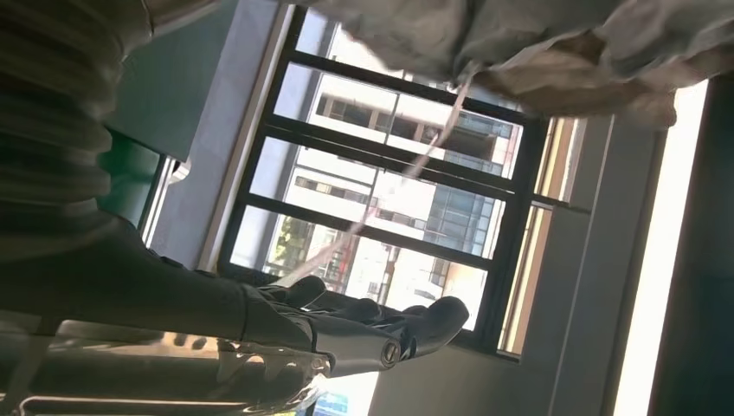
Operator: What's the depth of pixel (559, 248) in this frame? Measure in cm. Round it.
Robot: 259cm
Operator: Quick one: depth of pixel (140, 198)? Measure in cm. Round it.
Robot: 68cm
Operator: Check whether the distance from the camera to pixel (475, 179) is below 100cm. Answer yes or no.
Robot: no
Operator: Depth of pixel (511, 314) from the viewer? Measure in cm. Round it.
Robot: 258cm
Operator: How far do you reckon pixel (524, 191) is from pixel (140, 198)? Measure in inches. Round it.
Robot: 102in
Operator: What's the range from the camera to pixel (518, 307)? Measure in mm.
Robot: 2587mm
